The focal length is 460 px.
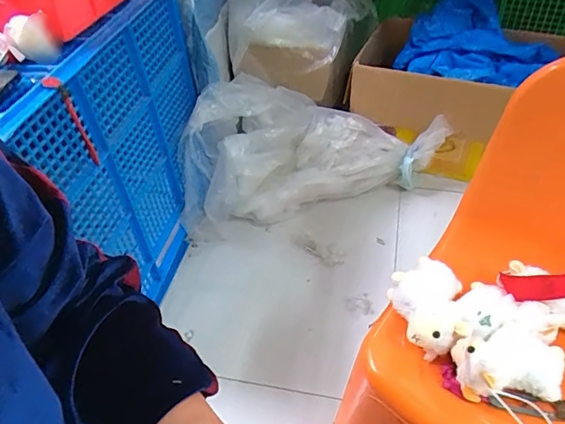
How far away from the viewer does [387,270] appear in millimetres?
1016

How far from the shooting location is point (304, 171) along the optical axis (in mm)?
1091

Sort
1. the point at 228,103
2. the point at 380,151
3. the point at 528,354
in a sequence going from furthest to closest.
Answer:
the point at 380,151 → the point at 228,103 → the point at 528,354

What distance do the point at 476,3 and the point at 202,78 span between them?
2.200 feet

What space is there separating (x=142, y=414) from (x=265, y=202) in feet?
2.483

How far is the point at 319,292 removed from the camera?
0.992 metres

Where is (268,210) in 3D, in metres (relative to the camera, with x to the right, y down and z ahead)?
(-0.034, -0.004, 1.081)

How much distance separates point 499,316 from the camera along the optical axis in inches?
20.70

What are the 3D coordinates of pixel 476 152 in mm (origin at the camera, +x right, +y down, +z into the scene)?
(494, -151, 1157)

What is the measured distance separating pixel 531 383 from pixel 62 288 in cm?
47.0

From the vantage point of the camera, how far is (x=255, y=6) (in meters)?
1.055

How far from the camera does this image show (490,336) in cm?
51.5

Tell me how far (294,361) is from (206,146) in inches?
19.71

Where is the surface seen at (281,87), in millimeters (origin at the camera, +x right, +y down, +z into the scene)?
(-3, -303, 1125)

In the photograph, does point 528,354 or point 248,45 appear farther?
point 248,45

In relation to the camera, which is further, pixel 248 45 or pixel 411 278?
pixel 248 45

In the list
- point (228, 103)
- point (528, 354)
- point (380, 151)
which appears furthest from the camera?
point (380, 151)

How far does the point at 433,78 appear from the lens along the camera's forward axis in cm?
102.5

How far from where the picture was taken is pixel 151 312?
37.6 centimetres

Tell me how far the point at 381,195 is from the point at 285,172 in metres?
0.259

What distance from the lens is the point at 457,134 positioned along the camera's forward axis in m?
1.128

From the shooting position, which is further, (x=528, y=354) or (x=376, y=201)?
(x=376, y=201)

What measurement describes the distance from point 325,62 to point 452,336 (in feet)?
2.711
